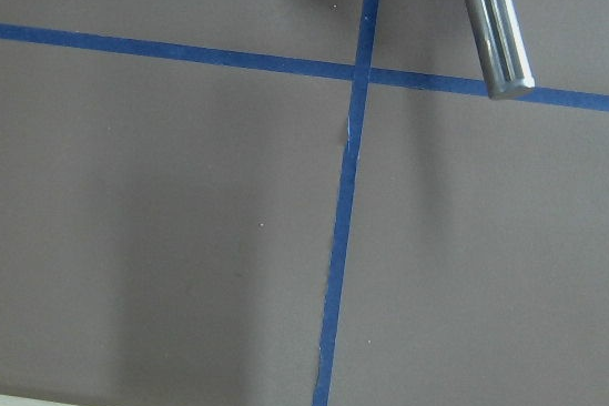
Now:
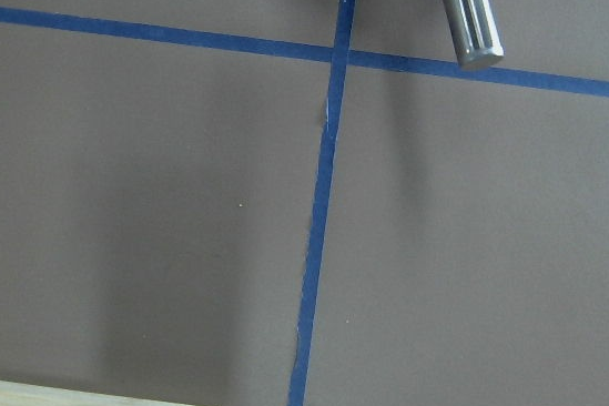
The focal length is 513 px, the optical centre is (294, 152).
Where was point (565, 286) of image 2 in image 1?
[589, 306]
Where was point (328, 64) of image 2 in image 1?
[350, 83]
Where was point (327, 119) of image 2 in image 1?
[349, 137]
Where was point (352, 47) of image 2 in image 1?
[373, 65]
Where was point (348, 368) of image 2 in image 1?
[370, 388]
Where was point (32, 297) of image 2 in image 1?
[55, 316]
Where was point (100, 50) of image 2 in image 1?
[120, 69]
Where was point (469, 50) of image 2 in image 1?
[500, 81]
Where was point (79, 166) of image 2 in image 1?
[100, 186]
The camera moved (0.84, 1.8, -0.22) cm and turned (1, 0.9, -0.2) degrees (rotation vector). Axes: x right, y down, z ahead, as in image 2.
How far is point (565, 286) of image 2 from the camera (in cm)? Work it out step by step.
Same point in image 1: (589, 306)
Lens distortion: small
Corrected for the turn = (589, 306) rotated by (-1, -0.9, 0.2) degrees = (579, 315)
Disparity in y = 315 - 286 = 29 px
Pixels from centre = 315 - 152 = 163 px
Depth = (focal length · move down - pixels from centre · move ahead) / disparity = (513 · 1.8 - 163 · (-0.22)) / 29 = (923.4 - (-35.86)) / 29 = 959.26 / 29 = 33.1 cm
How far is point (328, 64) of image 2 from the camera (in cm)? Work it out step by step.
Same point in image 1: (350, 83)
Lens distortion: small
Corrected for the turn = (350, 83) rotated by (-1, -0.9, 0.2) degrees = (342, 92)
Disparity in y = 92 - 64 = 28 px
Pixels from centre = 92 - 152 = -60 px
Depth = (focal length · move down - pixels from centre · move ahead) / disparity = (513 · 1.8 - (-60) · (-0.22)) / 28 = (923.4 - 13.2) / 28 = 910.2 / 28 = 32.5 cm
